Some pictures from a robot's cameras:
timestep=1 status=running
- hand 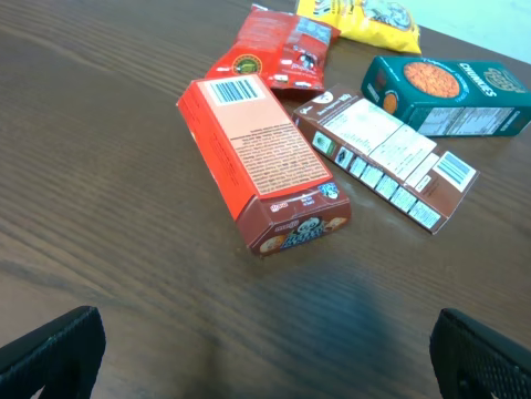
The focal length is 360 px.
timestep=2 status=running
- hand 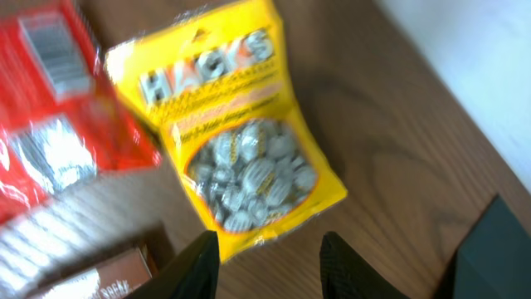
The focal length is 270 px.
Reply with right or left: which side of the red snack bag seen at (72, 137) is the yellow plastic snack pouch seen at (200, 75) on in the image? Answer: right
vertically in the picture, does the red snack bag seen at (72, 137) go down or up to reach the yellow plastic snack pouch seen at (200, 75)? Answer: up
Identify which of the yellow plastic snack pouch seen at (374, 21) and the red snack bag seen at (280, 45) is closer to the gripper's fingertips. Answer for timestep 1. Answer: the red snack bag
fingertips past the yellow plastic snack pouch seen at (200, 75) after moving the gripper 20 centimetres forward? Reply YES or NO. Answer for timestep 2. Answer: YES
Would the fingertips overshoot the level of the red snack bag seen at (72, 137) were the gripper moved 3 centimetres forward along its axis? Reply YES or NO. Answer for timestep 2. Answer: NO
